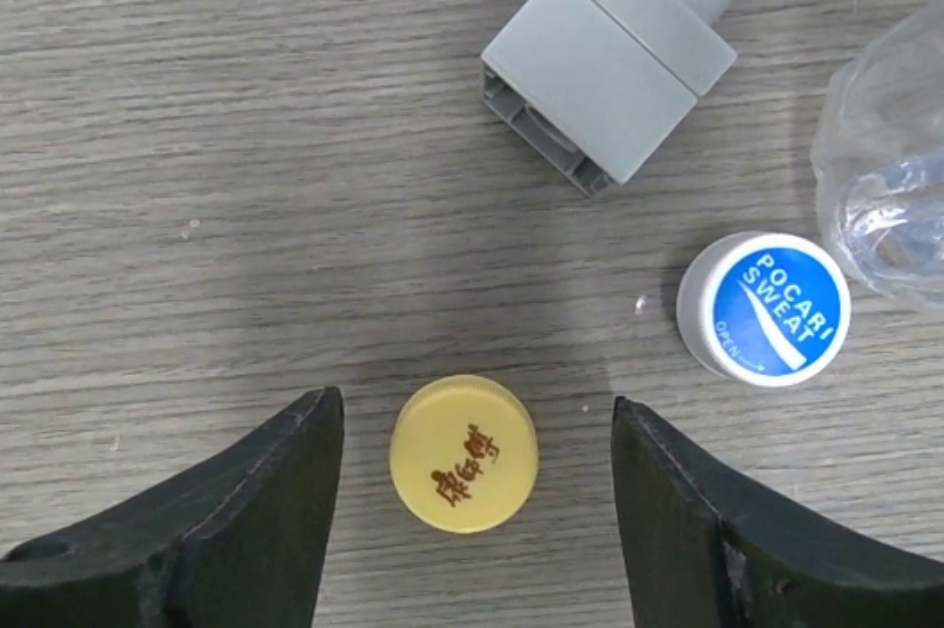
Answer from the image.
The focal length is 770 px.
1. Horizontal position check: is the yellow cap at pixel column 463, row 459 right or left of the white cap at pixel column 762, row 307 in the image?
left
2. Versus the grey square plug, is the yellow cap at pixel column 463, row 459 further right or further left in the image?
left
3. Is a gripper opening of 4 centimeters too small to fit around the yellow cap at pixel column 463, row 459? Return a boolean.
False
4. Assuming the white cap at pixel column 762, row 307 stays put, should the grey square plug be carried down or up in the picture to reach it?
down
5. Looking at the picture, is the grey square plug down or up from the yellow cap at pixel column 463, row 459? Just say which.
up
